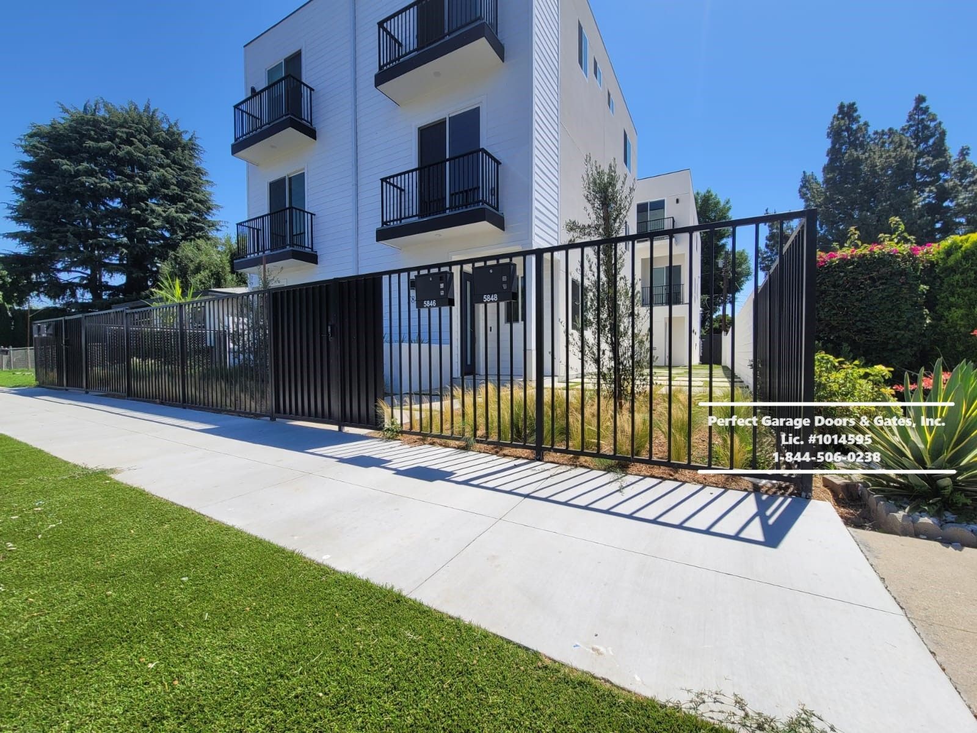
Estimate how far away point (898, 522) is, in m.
2.656
